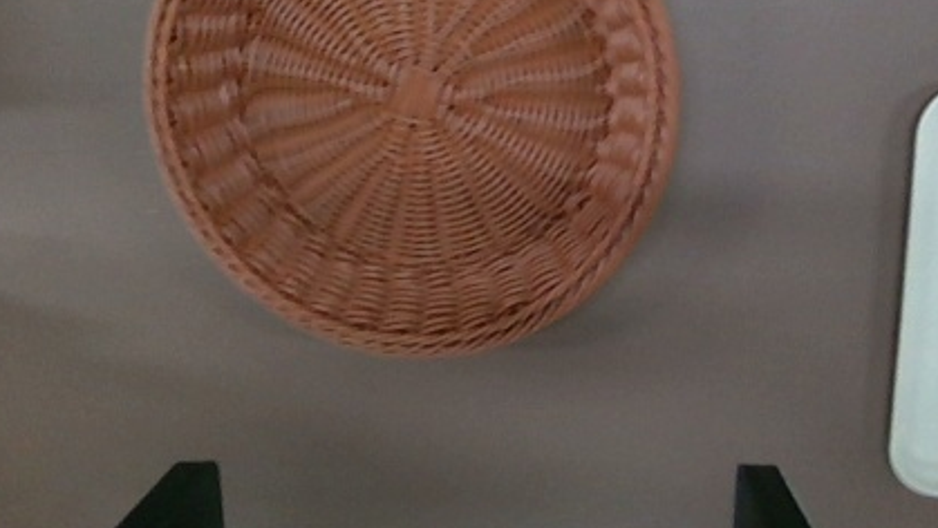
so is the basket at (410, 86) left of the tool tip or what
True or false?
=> true
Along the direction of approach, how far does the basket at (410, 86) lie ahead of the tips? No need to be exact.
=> About 36 cm along the axis.
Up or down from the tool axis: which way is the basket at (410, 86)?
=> It's up in the gripper's frame.
